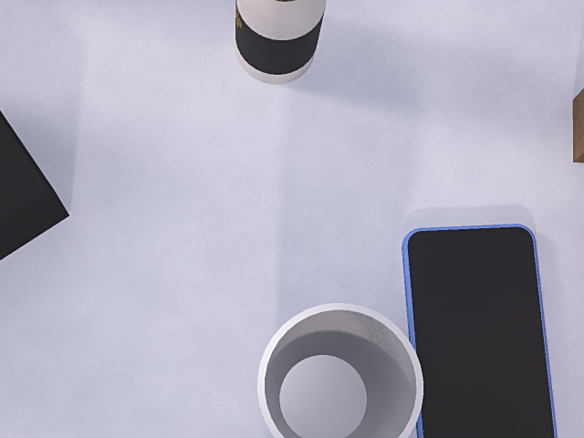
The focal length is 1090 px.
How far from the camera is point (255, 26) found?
520mm

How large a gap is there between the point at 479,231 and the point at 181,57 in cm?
18.3

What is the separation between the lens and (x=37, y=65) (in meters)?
0.579

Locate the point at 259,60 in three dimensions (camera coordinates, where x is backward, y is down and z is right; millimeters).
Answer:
(-557, -81, -17)

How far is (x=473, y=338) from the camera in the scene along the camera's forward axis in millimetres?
552

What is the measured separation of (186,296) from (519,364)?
0.172 m

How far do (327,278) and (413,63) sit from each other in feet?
0.422

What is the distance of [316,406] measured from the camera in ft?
1.783

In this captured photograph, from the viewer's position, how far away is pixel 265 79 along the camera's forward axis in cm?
58.0

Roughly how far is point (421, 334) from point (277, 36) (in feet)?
0.542

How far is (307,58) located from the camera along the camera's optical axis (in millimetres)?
566

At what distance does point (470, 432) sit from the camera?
54.1 centimetres

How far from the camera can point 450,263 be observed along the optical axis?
560 millimetres

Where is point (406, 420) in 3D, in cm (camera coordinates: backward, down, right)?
(-46.6, 8.6, 4.9)

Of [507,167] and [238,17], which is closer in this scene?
[238,17]

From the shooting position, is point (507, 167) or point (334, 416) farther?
point (507, 167)
